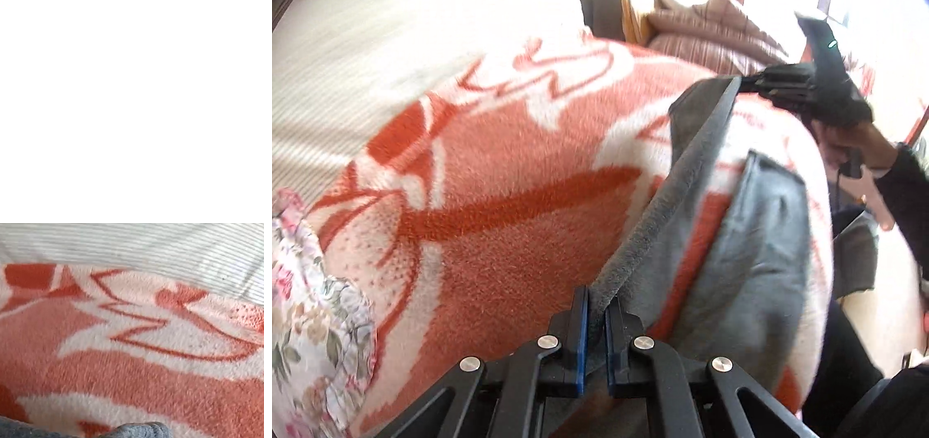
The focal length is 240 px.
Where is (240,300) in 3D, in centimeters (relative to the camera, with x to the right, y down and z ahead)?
(25.0, -8.0, 51.6)

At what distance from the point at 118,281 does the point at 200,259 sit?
183 mm

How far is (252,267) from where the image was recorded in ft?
1.609

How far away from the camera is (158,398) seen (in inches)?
11.18

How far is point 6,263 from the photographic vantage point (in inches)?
19.25

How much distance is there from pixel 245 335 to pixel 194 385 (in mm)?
216

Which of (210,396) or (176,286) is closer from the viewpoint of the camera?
(210,396)

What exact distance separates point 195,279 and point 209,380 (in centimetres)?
25.9

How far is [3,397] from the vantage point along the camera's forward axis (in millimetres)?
258

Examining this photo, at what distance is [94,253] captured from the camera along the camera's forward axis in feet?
1.609

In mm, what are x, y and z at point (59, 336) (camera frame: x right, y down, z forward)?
(-113, 7, 364)

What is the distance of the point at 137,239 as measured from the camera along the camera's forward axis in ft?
1.580

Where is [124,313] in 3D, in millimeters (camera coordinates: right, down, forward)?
(-14, -31, 442)

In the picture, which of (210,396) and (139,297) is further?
(139,297)

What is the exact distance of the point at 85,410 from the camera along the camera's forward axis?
258 mm

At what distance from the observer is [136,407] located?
268mm

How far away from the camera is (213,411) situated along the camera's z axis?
0.277 meters

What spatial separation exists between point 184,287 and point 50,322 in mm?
284

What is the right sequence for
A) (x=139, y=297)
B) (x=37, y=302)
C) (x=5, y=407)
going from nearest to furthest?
(x=5, y=407)
(x=37, y=302)
(x=139, y=297)

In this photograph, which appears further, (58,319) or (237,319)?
(237,319)

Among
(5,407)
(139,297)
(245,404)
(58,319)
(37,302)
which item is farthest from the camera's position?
(139,297)

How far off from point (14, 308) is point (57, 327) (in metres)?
0.124

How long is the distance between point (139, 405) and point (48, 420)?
107 mm
